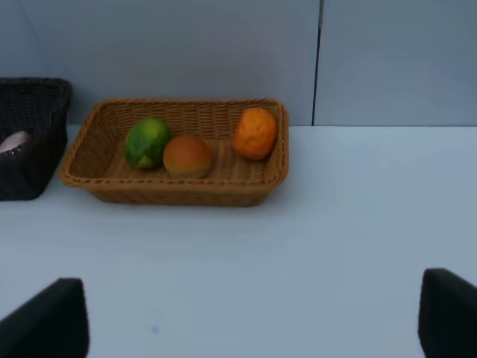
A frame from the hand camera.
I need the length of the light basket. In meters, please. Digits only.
0.294
